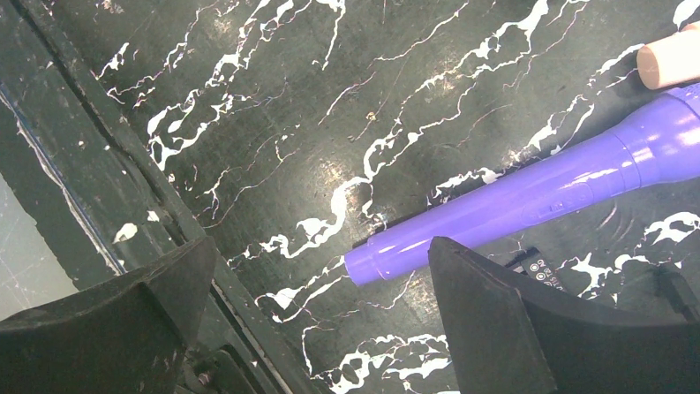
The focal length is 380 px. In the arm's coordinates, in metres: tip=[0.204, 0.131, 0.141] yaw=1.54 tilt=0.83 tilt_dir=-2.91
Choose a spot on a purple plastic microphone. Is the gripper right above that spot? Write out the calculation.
Purple plastic microphone: pixel (643, 155)
Where the gripper would land: (372, 207)
Gap right in the image ≈ 0.146 m
Gap up in the image ≈ 0.035 m
Image right, in the arm's axes = (cos(yaw), sin(yaw)) = (cos(1.54), sin(1.54)) = (0.031, 1.000)
Image up, in the arm's axes = (-sin(yaw), cos(yaw)) = (-1.000, 0.031)
Move = gap right · image right + gap up · image up = 0.146 · (0.031, 1.000) + 0.035 · (-1.000, 0.031) = (-0.030, 0.147) m
New position = tip + move = (0.204, 0.131) + (-0.030, 0.147) = (0.174, 0.278) m
Distance to move = √((-0.030)² + 0.147²) = 0.150 m
Lined up (within 0.02 m)? 0.150 ≥ 0.02, so no
